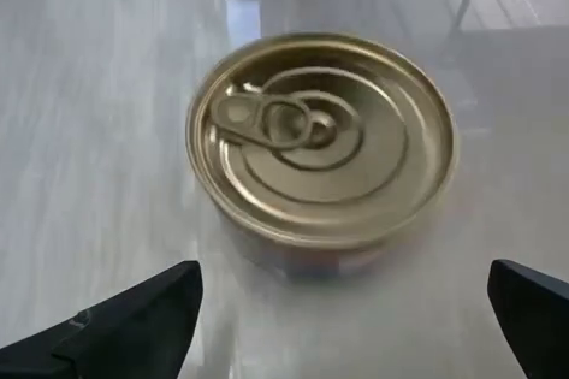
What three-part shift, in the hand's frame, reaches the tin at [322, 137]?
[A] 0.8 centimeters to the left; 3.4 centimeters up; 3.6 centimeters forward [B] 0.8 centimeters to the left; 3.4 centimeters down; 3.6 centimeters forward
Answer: A
